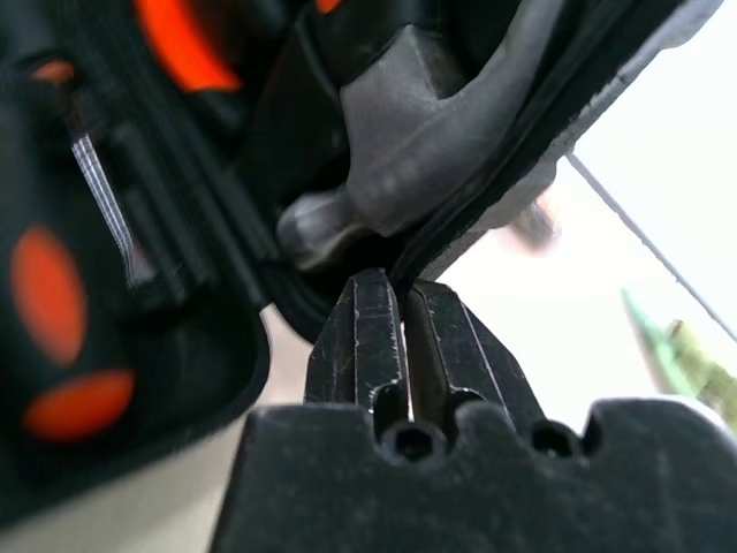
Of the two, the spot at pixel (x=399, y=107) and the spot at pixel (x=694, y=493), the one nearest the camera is the spot at pixel (x=694, y=493).
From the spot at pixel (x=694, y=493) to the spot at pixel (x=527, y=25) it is 8 cm.
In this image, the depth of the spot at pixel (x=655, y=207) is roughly 73 cm.
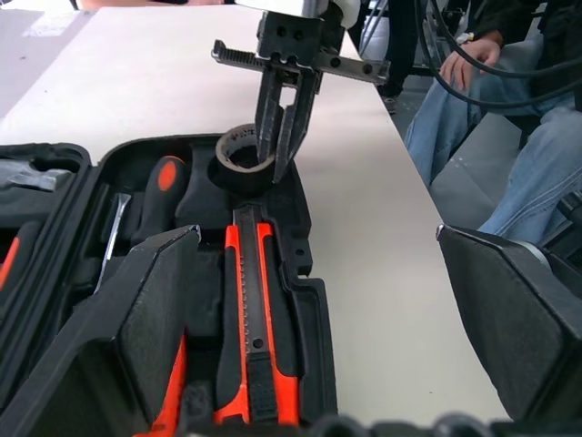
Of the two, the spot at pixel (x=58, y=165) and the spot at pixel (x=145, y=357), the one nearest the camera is the spot at pixel (x=145, y=357).
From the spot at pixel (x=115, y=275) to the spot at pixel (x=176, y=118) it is 31 cm.
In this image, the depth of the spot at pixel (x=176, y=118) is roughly 35 cm.
